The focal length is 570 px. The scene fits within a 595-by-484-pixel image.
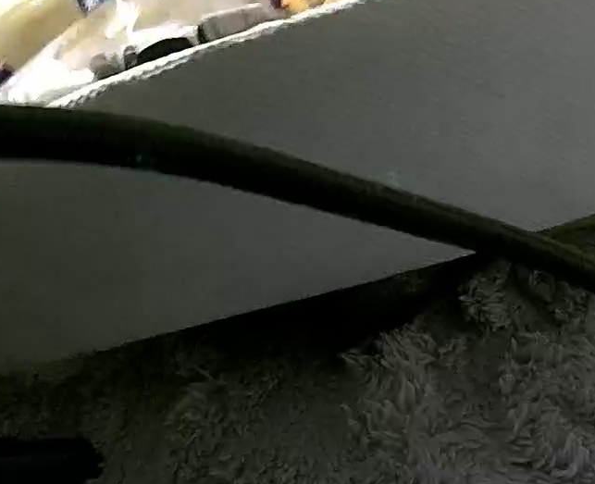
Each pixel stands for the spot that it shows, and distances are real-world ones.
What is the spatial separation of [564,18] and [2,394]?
0.796ft

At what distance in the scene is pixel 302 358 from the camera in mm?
194

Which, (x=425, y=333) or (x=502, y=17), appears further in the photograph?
(x=425, y=333)

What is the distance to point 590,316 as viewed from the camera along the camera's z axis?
170 mm

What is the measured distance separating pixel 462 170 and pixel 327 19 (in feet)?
0.144

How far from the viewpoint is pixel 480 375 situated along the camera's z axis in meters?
0.166

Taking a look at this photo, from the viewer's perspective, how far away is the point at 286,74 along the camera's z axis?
103 millimetres

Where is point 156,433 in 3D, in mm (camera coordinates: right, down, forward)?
(-51, 62, 187)

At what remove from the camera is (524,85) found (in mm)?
106

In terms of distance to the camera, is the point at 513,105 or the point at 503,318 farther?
the point at 503,318

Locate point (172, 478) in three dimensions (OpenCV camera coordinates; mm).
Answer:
(-43, 72, 171)

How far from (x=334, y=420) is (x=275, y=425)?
2.0 cm

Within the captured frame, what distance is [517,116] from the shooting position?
11.0 centimetres

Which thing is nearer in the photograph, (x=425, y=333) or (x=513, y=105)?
(x=513, y=105)

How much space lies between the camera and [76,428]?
199 millimetres

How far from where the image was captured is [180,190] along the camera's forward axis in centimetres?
11.8

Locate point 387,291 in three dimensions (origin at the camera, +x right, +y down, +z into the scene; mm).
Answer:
(32, 18, 205)

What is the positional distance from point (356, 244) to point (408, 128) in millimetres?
33

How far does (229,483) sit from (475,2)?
14.4 cm

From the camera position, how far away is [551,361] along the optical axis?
0.531 feet
